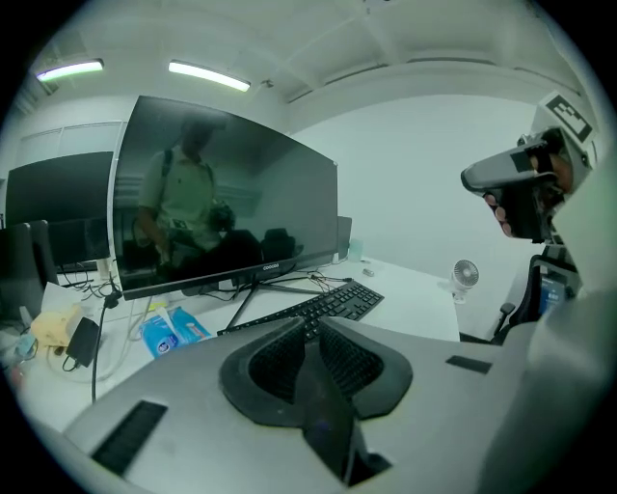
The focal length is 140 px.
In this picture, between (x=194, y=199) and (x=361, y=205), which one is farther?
(x=361, y=205)

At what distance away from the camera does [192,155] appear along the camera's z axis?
0.628 feet

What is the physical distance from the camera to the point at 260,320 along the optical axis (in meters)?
0.27

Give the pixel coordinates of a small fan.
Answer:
(467, 275)

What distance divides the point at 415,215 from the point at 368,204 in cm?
51.4

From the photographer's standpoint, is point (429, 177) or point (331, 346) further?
point (429, 177)

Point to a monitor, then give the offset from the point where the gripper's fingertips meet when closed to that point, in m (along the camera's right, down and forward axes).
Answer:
(228, 193), offset (-0.171, -0.157, 0.144)

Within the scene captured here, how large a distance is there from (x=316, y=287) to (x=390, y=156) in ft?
5.26

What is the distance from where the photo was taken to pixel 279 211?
35.0 cm

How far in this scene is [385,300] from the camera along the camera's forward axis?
425mm

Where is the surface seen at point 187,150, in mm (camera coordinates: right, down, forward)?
(-218, -168, 183)

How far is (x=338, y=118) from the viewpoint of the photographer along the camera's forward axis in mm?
1699

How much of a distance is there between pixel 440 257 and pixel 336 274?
3.723ft

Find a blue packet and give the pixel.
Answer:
(164, 328)

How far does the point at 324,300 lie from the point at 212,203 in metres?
0.34

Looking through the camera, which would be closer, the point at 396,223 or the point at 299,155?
the point at 299,155

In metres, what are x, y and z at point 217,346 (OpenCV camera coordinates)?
(-0.048, 0.052, 0.059)

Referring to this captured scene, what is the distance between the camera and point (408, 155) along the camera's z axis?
3.873 ft

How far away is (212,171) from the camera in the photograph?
0.23m

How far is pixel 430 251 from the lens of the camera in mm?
1119
